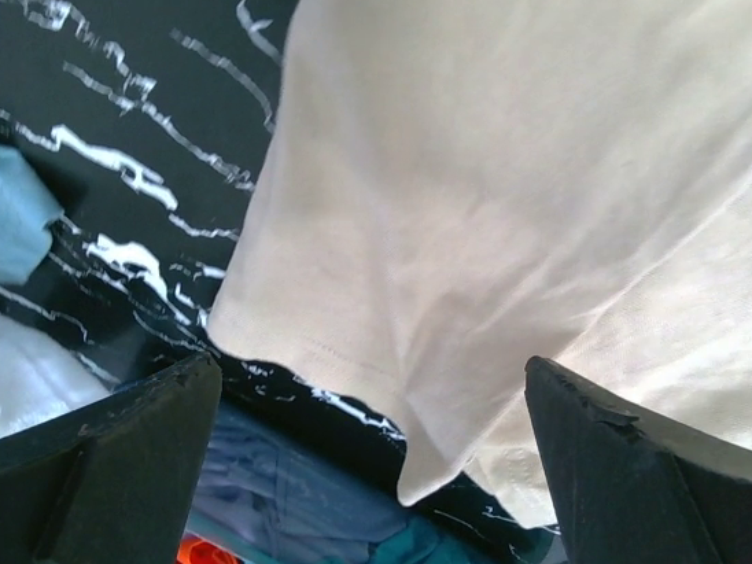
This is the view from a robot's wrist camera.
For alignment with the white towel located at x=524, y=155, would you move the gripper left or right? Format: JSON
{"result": "right"}
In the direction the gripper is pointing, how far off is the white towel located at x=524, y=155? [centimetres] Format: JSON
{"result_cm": 4.3}
